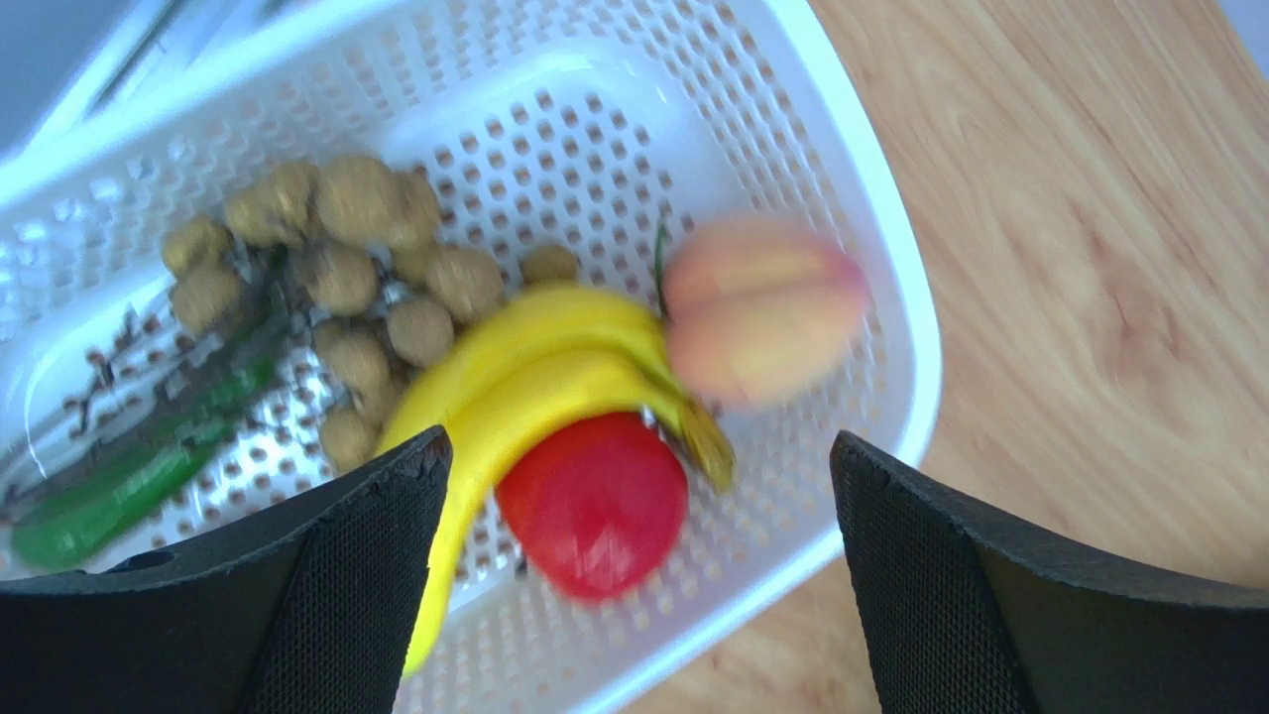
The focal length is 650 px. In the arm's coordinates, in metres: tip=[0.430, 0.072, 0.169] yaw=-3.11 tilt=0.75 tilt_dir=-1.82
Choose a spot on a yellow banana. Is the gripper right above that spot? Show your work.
Yellow banana: at (561, 315)
Going straight down, the gripper lands at: (581, 379)
Offset right in the picture ≈ -0.005 m
Offset up in the picture ≈ 0.022 m
Picture right, in the arm's axes = (cos(yaw), sin(yaw)) = (cos(-3.11), sin(-3.11)) = (-1.000, -0.032)
Picture up, in the arm's axes = (-sin(yaw), cos(yaw)) = (0.032, -1.000)
Move = offset right × picture right + offset up × picture up = -0.005 × (-1.000, -0.032) + 0.022 × (0.032, -1.000) = (0.006, -0.022) m
Goal = tip + move = (0.430, 0.072) + (0.006, -0.022) = (0.436, 0.050) m
Length of the move = √(0.006² + (-0.022)²) = 0.023 m
Lined up (within 0.02 m)? 0.023 ≥ 0.02, so no
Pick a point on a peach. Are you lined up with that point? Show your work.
Peach: at (755, 251)
Going straight down, the gripper lands at: (581, 379)
Offset right in the picture ≈ 0.065 m
Offset up in the picture ≈ 0.047 m
Picture right, in the arm's axes = (cos(yaw), sin(yaw)) = (cos(-3.11), sin(-3.11)) = (-1.000, -0.032)
Picture up, in the arm's axes = (-sin(yaw), cos(yaw)) = (0.032, -1.000)
Move = offset right × picture right + offset up × picture up = 0.065 × (-1.000, -0.032) + 0.047 × (0.032, -1.000) = (-0.063, -0.049) m
Goal = tip + move = (0.430, 0.072) + (-0.063, -0.049) = (0.367, 0.023) m
Length of the move = √((-0.063)² + (-0.049)²) = 0.080 m
Lined up (within 0.02 m)? 0.080 ≥ 0.02, so no
